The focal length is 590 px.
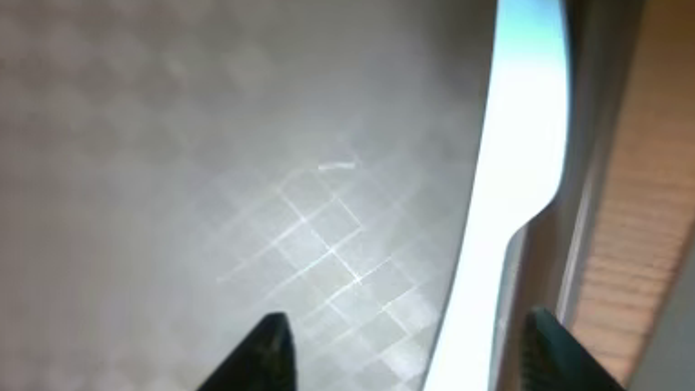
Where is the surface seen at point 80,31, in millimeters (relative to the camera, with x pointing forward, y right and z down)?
(170, -74, -46)

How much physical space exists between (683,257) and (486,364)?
67mm

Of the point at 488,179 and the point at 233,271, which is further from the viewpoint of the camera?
the point at 233,271

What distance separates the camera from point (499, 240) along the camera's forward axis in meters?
0.165

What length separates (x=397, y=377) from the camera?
0.192m

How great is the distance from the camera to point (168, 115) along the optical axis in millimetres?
174

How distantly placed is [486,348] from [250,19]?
11.7 centimetres

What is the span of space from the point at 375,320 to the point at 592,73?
0.098 meters

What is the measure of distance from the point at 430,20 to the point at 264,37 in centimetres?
4.5

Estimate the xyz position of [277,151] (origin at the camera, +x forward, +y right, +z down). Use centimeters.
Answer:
(17.2, -2.0, -1.3)

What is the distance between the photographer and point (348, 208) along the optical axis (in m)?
0.175

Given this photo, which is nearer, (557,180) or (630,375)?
(557,180)

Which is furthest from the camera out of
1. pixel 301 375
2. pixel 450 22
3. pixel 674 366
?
pixel 301 375

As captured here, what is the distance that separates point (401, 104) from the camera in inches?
6.32

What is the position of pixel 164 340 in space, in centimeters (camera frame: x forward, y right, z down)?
(20.3, -5.8, 4.7)

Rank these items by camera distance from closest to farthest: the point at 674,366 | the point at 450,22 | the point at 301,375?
the point at 450,22
the point at 674,366
the point at 301,375

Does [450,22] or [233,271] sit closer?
[450,22]

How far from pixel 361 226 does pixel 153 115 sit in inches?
2.66

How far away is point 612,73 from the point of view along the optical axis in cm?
14.8

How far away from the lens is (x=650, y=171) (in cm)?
15.8

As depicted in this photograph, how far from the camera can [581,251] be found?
16.7 cm

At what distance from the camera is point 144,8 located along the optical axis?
164mm

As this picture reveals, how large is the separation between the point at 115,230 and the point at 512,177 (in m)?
0.121
